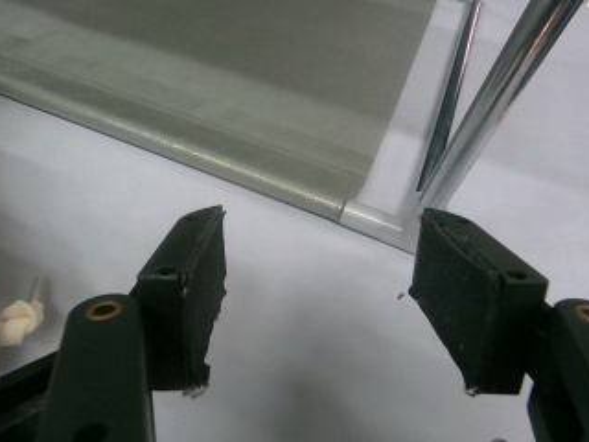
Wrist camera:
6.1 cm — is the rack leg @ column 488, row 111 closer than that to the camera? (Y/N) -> N
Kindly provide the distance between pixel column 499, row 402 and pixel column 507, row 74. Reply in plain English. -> They're about 10.3 cm apart.
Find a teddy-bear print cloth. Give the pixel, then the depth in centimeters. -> I can't tell, because I don't see any teddy-bear print cloth.
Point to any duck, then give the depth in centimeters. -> I can't tell, because I don't see any duck.
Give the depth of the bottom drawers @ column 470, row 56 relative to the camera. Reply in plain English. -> I'd need a view that shows the bottom drawers, and this one doesn't.
